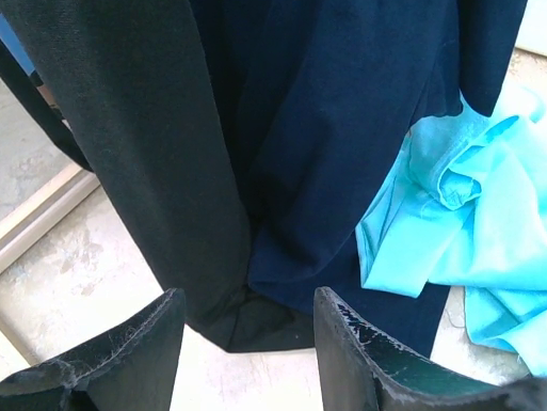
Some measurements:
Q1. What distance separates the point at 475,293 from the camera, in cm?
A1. Estimated at 38.4 centimetres.

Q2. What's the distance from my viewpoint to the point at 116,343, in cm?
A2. Maybe 9.1 centimetres.

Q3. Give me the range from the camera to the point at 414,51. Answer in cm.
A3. It's 23.2 centimetres away.

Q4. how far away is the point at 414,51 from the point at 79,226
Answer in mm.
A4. Roughly 378 millimetres.

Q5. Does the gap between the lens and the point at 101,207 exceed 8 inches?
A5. yes

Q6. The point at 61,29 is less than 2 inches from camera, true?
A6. no

